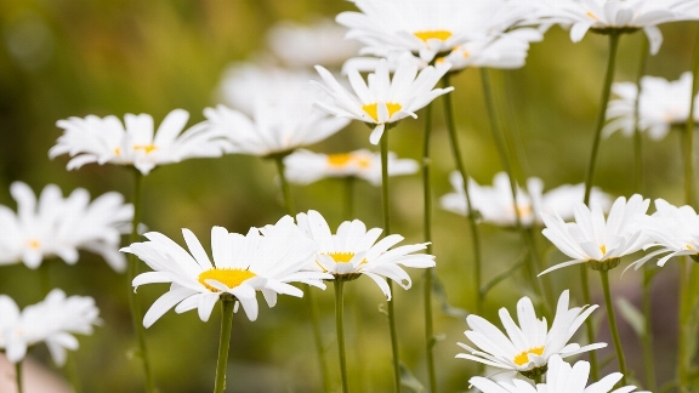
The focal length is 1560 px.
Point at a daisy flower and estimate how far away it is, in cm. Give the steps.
Location: (227, 269)
Opposite edges: (135, 279), (312, 257)
Size in pixels = √((312 - 135)² + (279 - 257)²) = 178 px
True size ≈ 7.0 cm
Depth = focal length · true size / size in pixels = 1560 · 7.0 / 178 = 61.3 cm
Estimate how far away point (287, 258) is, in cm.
61.7
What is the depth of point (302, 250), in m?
0.615
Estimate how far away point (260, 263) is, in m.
0.621
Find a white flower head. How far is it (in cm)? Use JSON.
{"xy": [620, 10], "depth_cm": 67.8}
